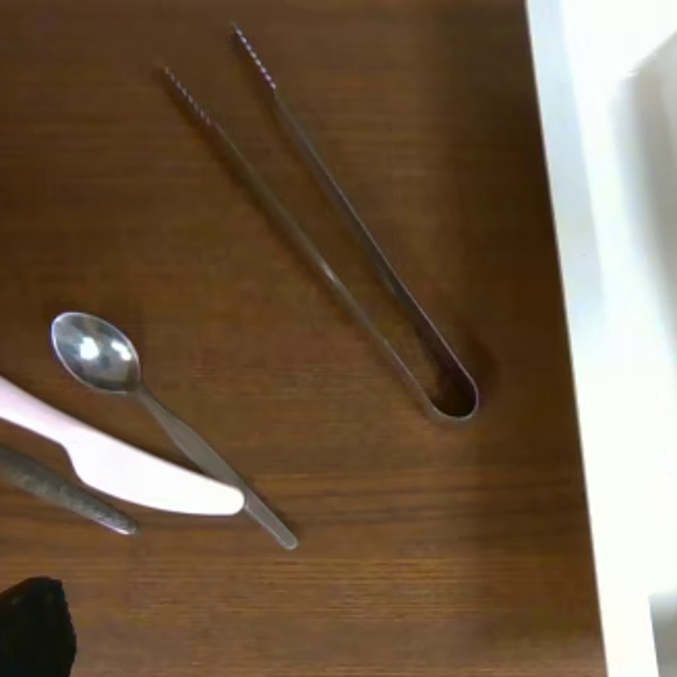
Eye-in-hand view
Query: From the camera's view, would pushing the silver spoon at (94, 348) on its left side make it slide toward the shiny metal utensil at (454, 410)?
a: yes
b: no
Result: a
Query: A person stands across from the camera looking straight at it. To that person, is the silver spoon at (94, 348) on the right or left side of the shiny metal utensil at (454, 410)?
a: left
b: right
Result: b
